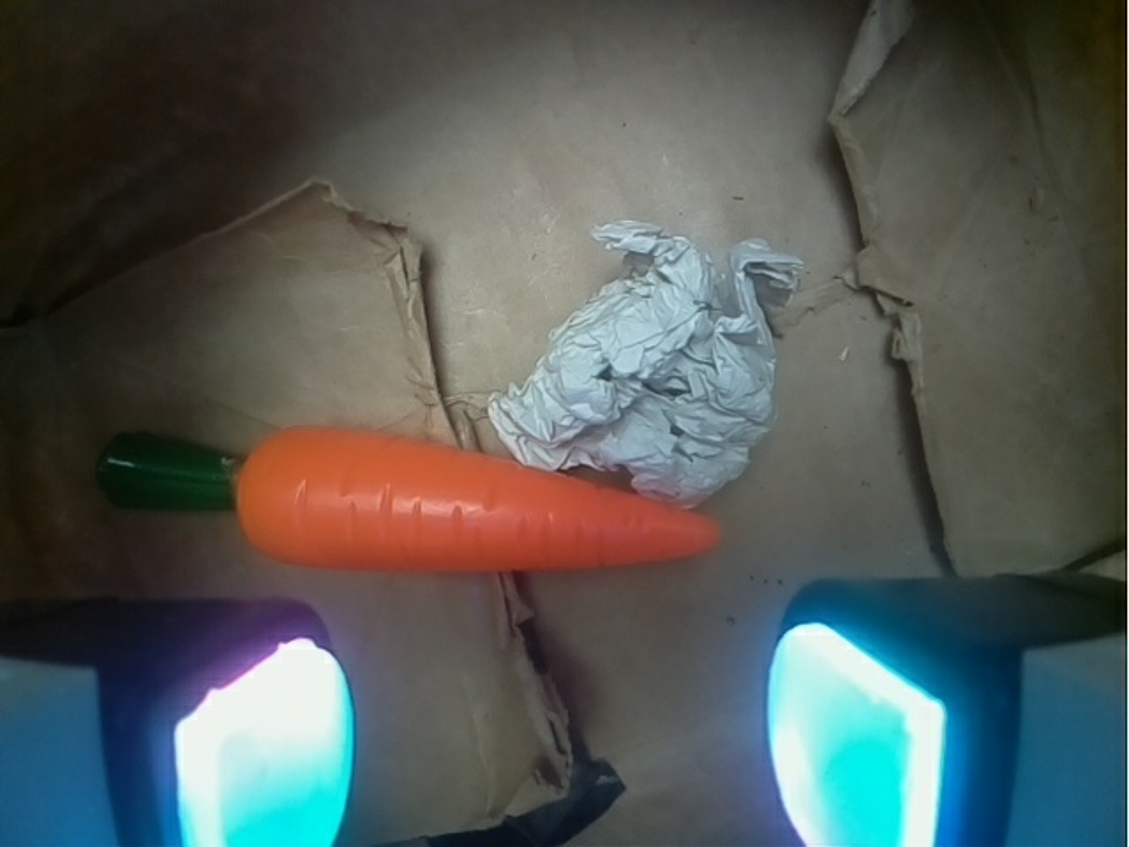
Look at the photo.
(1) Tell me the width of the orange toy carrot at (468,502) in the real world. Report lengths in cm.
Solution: 2.4 centimeters
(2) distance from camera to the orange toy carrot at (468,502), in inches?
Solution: 4.1 inches
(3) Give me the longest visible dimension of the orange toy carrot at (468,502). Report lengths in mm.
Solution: 126 millimeters
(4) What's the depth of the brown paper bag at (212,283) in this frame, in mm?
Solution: 125 millimeters
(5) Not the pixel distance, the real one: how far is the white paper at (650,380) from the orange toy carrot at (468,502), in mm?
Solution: 38 millimeters
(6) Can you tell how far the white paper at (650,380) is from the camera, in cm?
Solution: 9.7 centimeters
